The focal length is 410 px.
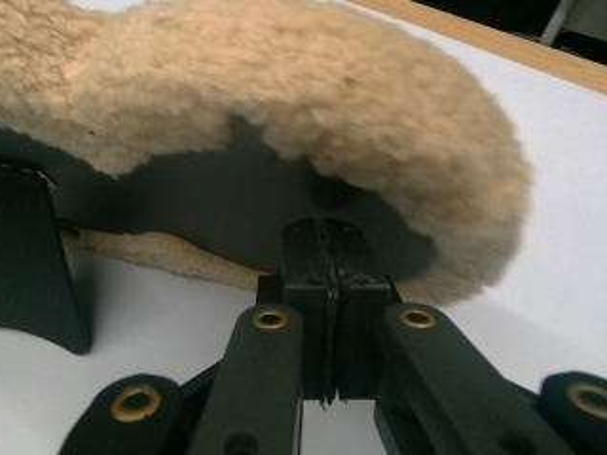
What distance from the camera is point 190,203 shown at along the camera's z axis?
0.134 meters

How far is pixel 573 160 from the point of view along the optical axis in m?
0.262

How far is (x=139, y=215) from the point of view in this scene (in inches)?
5.84

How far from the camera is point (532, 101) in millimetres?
301

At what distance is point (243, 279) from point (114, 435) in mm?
118

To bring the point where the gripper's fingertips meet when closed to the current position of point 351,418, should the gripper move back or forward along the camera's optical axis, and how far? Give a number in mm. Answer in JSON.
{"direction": "forward", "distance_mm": 36}

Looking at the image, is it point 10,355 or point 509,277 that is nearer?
point 10,355

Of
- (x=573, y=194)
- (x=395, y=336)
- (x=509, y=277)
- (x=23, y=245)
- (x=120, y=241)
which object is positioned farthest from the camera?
(x=573, y=194)

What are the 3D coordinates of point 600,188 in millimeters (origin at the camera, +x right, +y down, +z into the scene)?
(172, -23, 248)

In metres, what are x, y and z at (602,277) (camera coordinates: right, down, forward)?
(0.143, 0.024, 0.204)

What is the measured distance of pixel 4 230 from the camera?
4.96 inches

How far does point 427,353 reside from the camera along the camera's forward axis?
0.065m

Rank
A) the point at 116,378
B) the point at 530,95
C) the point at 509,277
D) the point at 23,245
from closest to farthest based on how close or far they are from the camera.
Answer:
the point at 23,245, the point at 116,378, the point at 509,277, the point at 530,95

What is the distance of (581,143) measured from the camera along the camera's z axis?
0.901ft

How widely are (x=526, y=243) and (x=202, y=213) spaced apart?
0.547 ft

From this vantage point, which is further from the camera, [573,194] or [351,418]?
[573,194]

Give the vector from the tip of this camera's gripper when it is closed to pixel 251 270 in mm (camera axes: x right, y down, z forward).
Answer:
(-24, 9, 53)

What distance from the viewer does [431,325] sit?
7.2 cm

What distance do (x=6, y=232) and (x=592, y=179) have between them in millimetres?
296

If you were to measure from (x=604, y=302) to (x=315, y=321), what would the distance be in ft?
0.583

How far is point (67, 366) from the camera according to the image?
5.84 inches

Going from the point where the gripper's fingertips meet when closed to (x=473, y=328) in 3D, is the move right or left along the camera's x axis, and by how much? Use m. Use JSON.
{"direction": "right", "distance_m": 0.069}

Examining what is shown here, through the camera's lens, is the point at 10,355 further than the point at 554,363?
No

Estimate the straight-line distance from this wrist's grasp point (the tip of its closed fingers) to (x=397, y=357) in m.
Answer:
0.048

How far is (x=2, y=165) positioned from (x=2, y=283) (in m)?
0.047

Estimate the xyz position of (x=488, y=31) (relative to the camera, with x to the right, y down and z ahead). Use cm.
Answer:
(16.5, -17.6, 37.7)

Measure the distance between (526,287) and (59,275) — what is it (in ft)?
0.641
